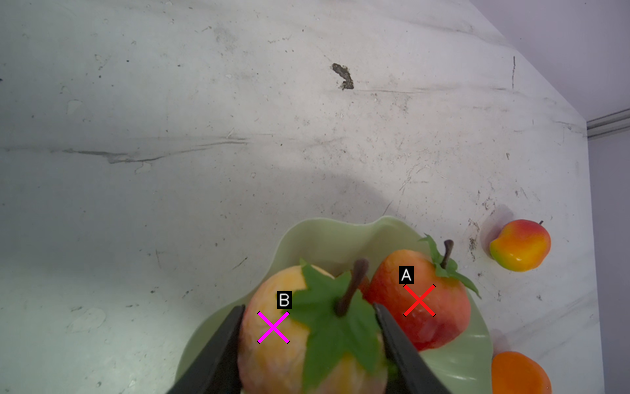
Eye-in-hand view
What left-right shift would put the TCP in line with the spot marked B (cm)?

1.2cm to the left

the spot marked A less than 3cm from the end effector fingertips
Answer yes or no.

no

